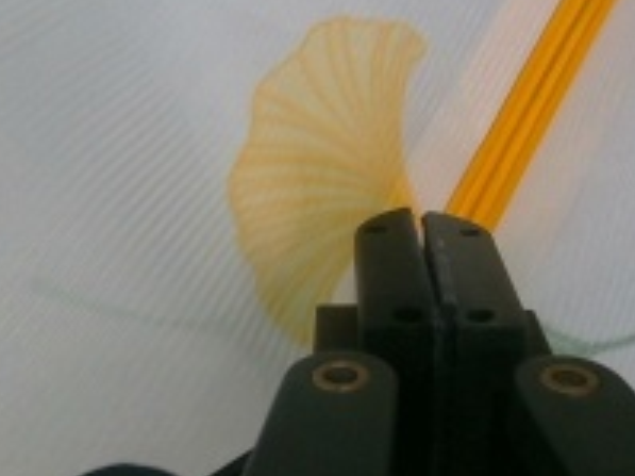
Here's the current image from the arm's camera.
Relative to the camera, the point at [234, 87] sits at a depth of 12.2 cm.
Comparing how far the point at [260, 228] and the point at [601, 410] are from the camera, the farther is the point at [260, 228].
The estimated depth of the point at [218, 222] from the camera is 11.4 cm.
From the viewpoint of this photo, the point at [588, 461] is 5.7 cm away.
